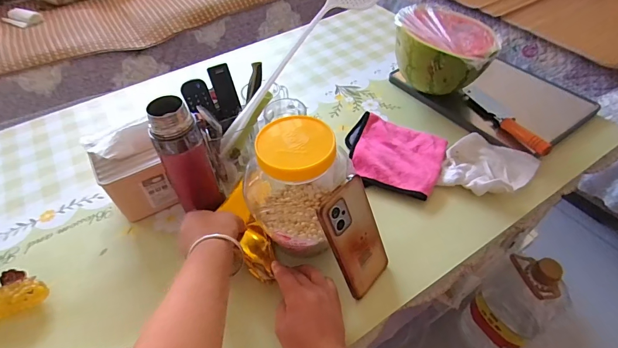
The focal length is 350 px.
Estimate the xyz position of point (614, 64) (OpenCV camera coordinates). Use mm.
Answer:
(791, -283, 918)

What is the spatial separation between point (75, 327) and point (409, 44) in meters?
0.698

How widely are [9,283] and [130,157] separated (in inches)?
9.23

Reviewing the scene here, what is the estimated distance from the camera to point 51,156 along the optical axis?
0.717 meters

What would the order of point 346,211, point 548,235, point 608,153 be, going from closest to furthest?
point 346,211 < point 608,153 < point 548,235

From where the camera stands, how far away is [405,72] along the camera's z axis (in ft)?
2.332

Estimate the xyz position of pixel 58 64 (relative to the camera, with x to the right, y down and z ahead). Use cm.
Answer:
(-79.8, -34.8, 113.0)

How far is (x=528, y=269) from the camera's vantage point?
683mm

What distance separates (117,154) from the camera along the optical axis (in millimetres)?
548

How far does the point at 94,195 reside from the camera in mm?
639

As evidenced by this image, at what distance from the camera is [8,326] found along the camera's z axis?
486 mm

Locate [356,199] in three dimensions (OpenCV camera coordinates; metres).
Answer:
(0.057, 0.031, 0.431)

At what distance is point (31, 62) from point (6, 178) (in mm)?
643

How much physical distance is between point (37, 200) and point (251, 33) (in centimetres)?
102.3

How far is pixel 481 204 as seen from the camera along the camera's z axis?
567 mm

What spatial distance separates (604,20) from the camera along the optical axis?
3.102 ft

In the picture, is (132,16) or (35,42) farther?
(132,16)

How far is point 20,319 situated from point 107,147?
263 millimetres

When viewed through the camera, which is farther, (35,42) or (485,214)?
(35,42)

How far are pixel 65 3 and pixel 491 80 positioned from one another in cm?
156.5

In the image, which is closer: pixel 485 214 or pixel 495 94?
pixel 485 214

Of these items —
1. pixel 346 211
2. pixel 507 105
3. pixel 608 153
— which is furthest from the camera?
pixel 507 105

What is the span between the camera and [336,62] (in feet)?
2.930
